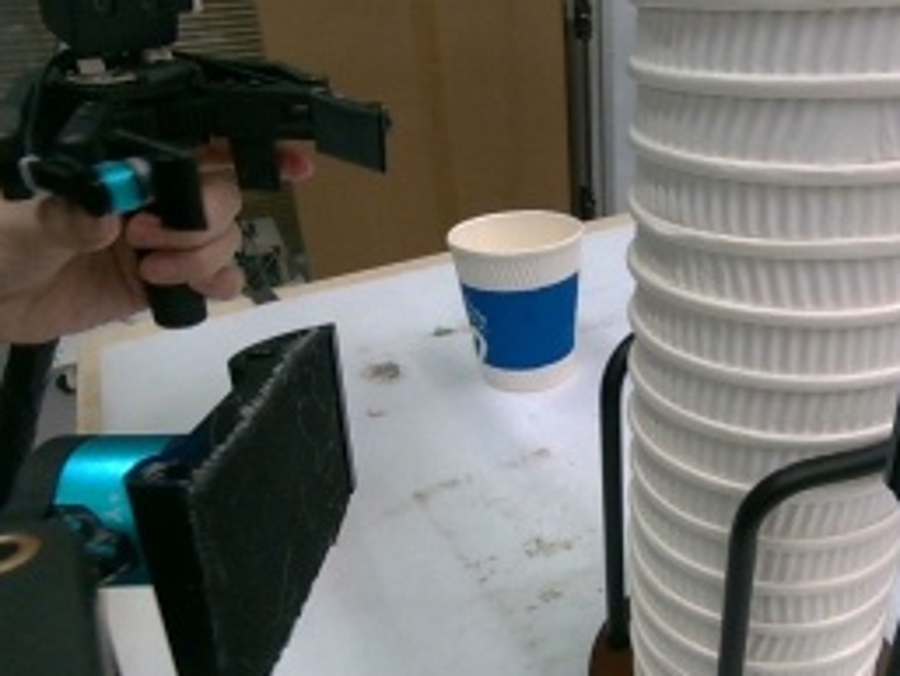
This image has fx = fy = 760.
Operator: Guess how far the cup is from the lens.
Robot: 42.9 centimetres
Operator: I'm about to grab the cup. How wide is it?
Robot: 6.4 centimetres
